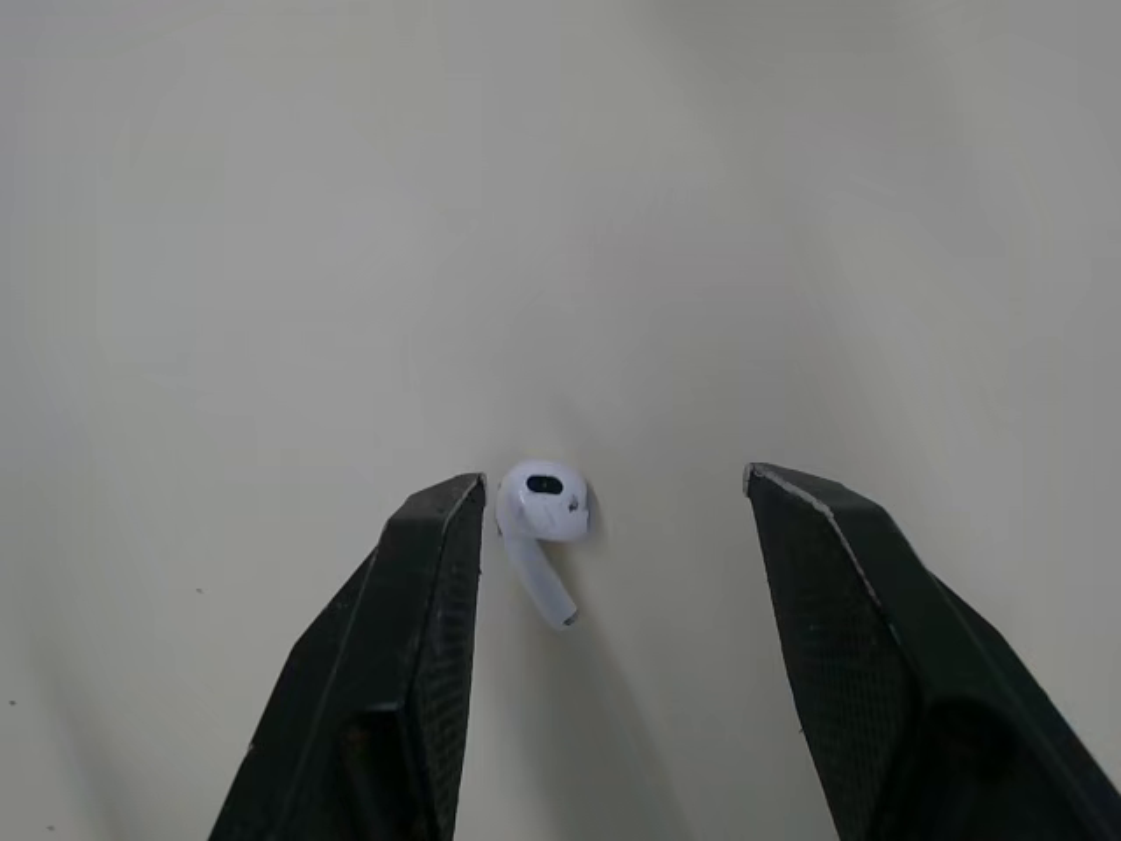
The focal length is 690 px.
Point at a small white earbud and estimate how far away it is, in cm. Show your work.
Position in the image: (538, 510)
Endpoints: (530, 595), (551, 462)
Apparent size = √((551 - 530)² + (595 - 462)²) = 135 px
Actual size ≈ 2.3 cm
Depth = focal length · actual size / apparent size = 690 · 2.3 / 135 = 11.8 cm
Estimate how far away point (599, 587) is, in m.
0.121
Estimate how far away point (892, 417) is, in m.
0.127
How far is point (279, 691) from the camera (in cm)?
6.3
